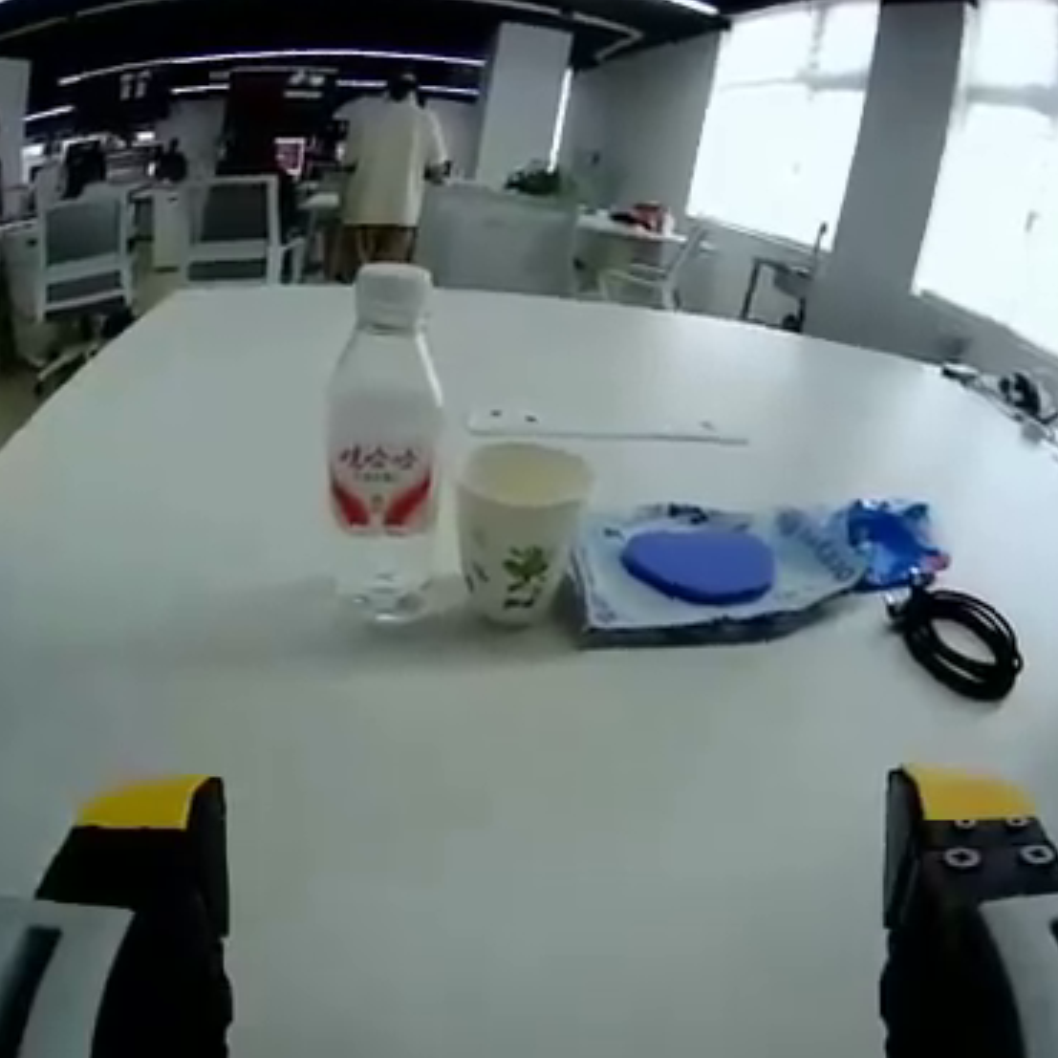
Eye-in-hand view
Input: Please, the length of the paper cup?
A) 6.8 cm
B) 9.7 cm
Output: B) 9.7 cm
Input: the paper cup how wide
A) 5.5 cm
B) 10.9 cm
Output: A) 5.5 cm
